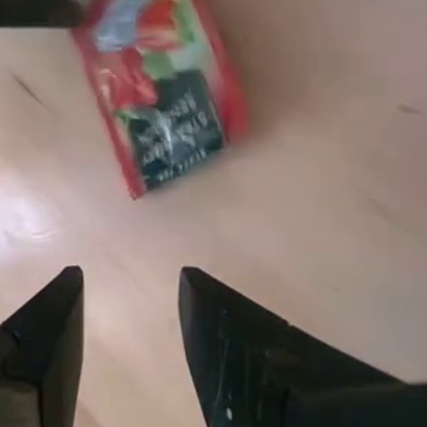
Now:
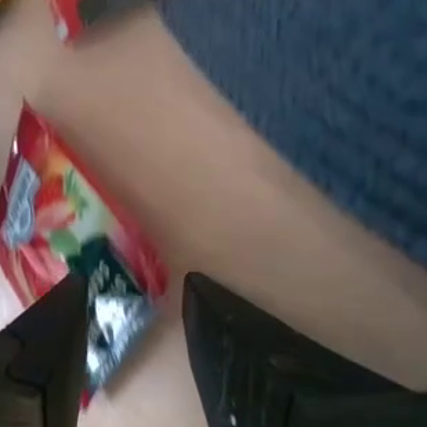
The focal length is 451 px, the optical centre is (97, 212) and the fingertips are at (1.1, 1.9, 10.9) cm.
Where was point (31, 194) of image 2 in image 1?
[136, 8]
